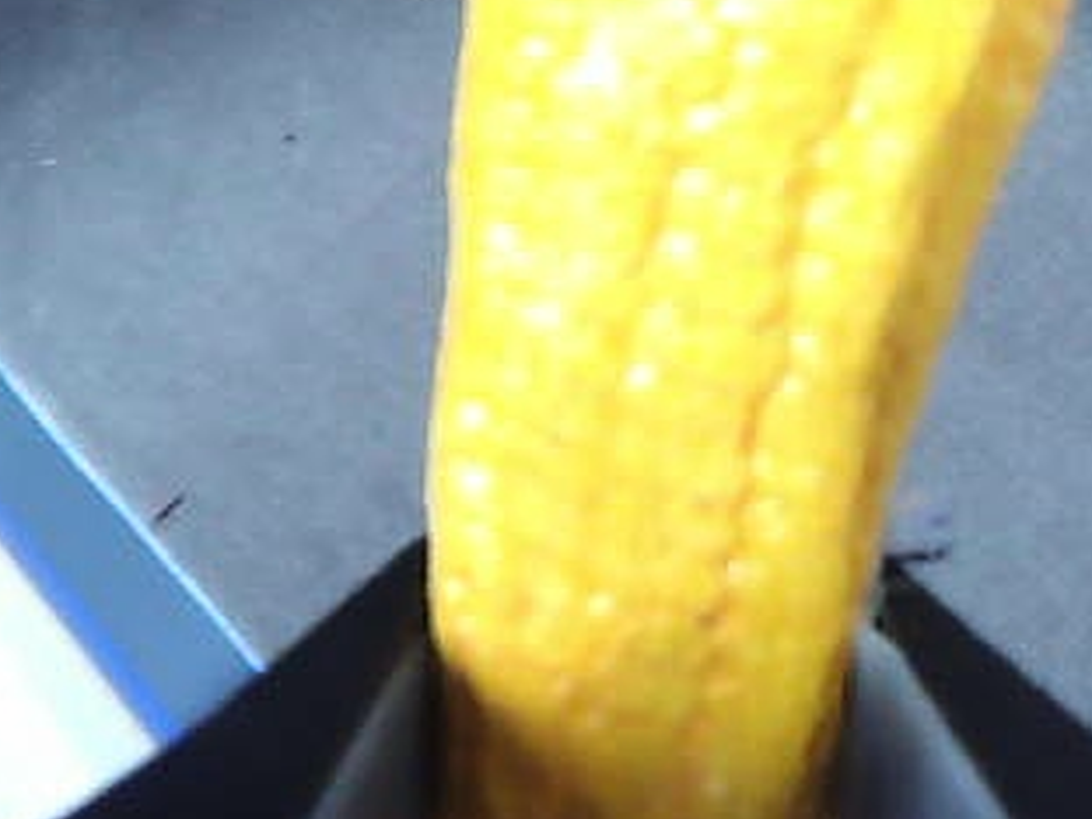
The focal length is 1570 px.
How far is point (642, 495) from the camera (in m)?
0.097
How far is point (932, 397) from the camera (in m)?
0.381
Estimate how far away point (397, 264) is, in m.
0.413
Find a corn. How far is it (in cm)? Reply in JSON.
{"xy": [722, 243], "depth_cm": 9.2}
